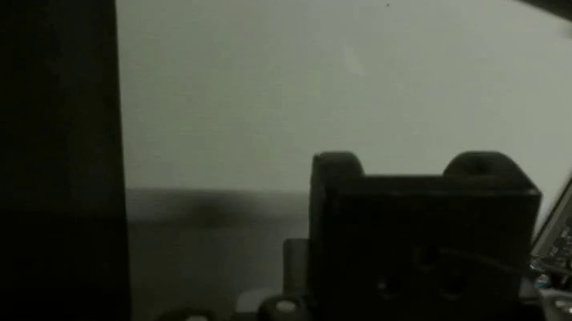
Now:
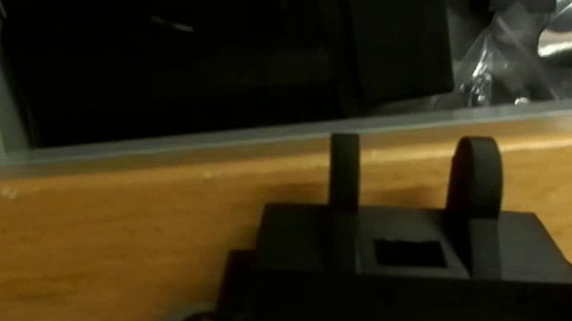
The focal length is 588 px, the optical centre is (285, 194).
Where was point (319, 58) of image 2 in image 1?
out of view
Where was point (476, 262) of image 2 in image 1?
moved
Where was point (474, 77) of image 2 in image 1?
out of view
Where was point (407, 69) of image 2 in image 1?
out of view
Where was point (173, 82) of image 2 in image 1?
out of view
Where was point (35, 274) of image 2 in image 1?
out of view
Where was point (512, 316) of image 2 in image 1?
moved
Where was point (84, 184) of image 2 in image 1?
out of view
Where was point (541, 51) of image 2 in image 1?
out of view
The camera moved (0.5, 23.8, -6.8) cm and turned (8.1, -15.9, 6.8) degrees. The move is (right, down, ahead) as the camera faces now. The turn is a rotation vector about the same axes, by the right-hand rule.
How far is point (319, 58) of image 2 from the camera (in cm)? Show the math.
Match in image 1: out of view, so can't triangulate
Estimated depth ≈ 27.8 cm
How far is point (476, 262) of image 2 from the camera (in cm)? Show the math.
Match in image 1: it moved, so can't triangulate
Estimated depth ≈ 13.8 cm
